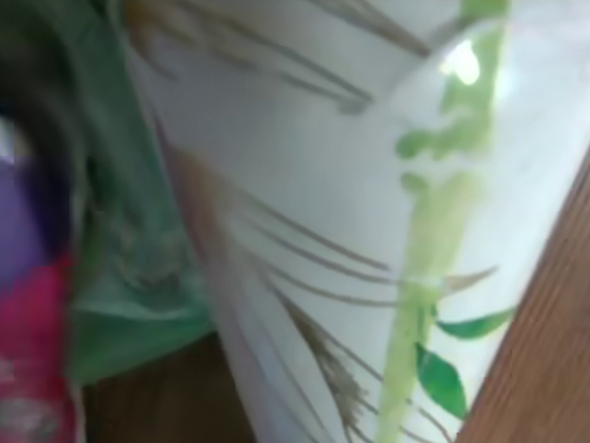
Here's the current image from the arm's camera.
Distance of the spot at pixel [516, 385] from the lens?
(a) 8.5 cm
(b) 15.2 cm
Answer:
b
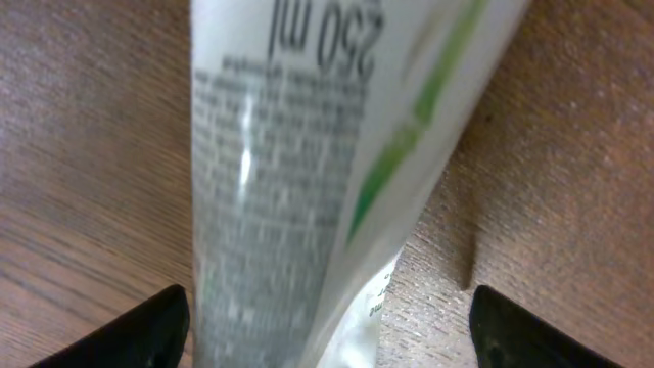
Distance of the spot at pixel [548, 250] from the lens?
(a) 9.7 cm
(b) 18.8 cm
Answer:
a
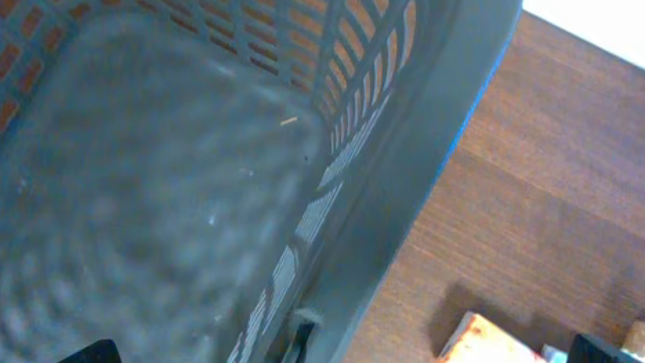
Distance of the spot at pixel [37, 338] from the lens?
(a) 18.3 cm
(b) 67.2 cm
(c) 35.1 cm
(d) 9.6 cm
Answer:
c
